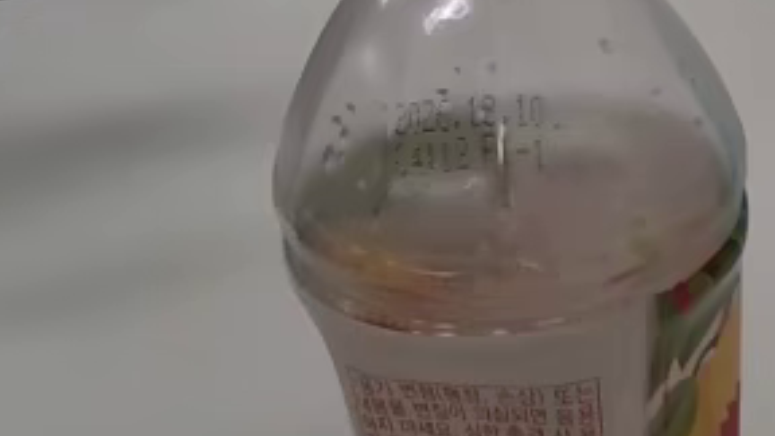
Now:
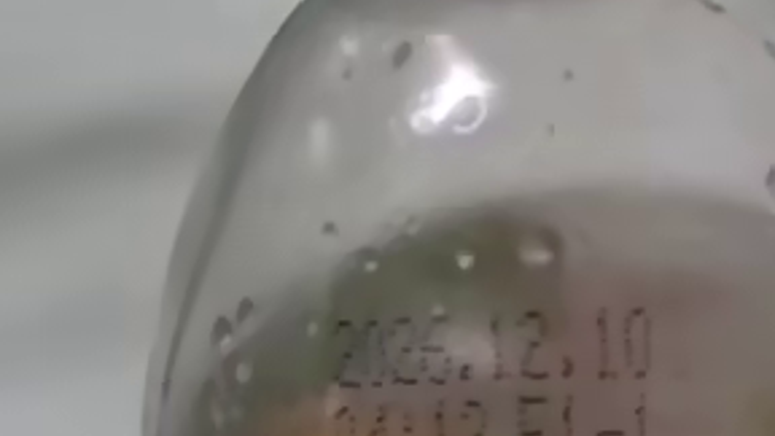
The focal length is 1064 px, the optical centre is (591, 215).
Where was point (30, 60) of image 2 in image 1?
[35, 69]
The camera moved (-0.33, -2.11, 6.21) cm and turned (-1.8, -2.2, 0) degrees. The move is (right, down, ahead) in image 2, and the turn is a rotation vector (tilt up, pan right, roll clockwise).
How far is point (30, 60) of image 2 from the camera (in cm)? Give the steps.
Match in image 1: (35, 69)
Lens distortion: small
Without the rotation = (35, 69) rotated by (1.8, 2.2, 0) degrees = (84, 38)
Shift in x = 84 - 30 = 54 px
Pixels from centre = 84 - 591 = -507 px
Depth = (focal length * move right - pixels from centre * move ahead) / shift = (1064 * (-0.33) - (-507) * 6.21) / 54 = (-351.12 - (-3148.47)) / 54 = 2797.35 / 54 = 51.8 cm
